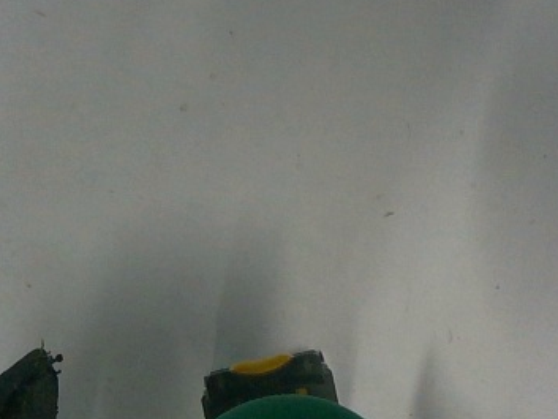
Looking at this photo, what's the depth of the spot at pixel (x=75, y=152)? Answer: Somewhere near 172 mm.
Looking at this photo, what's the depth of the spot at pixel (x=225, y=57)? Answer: Somewhere near 179 mm.
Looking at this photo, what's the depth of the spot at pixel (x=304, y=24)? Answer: Somewhere near 182 mm.
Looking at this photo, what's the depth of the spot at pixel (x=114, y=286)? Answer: Somewhere near 168 mm.
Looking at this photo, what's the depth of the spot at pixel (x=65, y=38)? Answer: Somewhere near 177 mm.
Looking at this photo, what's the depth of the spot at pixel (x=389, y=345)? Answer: Somewhere near 170 mm.
